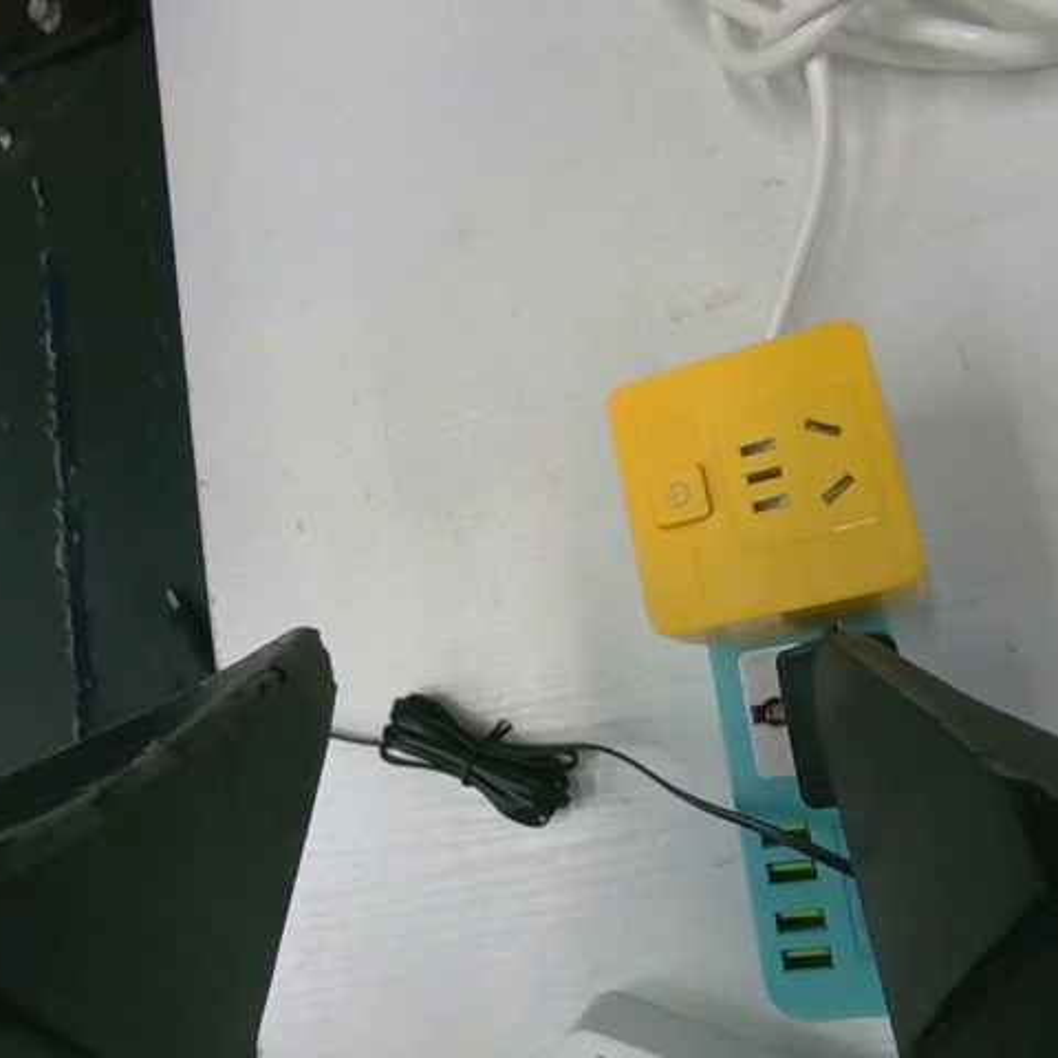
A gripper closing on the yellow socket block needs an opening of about 5.5 centimeters.
